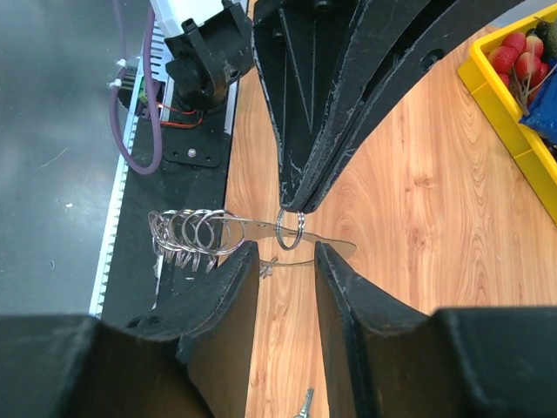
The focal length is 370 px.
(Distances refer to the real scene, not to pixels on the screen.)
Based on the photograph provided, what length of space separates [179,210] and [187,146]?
8.3cm

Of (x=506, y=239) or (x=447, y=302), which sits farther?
(x=506, y=239)

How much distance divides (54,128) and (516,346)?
512 millimetres

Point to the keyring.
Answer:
[299,233]

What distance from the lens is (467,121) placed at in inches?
23.16

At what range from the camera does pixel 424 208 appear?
1.748 feet

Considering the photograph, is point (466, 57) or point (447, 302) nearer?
point (447, 302)

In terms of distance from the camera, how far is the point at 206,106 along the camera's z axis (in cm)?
46.4

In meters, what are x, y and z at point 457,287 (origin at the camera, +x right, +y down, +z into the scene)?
(0.251, 0.110, 0.515)

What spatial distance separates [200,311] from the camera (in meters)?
0.082

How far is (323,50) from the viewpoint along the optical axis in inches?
5.38

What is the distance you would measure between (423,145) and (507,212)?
17.0cm

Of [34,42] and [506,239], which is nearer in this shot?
[34,42]

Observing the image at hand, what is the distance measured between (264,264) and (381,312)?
1.272 feet

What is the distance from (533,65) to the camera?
545 millimetres

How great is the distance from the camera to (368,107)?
0.130 meters

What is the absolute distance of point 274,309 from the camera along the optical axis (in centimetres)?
45.4

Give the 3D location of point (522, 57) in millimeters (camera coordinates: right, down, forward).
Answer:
(371, -231, 550)
